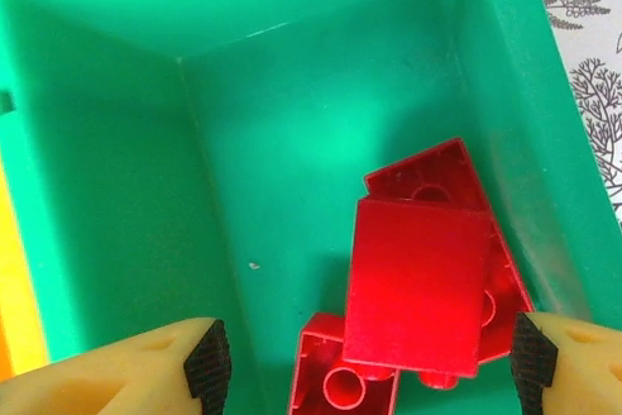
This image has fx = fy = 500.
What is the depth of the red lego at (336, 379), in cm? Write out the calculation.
True size ~ 3.1 cm
Edge pixels: (295, 372), (396, 389)
Apparent size = sqrt((396 - 295)**2 + (389 - 372)**2) = 102 px
Depth = focal length * true size / apparent size = 500 * 3.1 / 102 = 15.2 cm
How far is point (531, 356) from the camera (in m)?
0.084
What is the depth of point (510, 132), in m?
0.111
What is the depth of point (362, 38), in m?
0.174
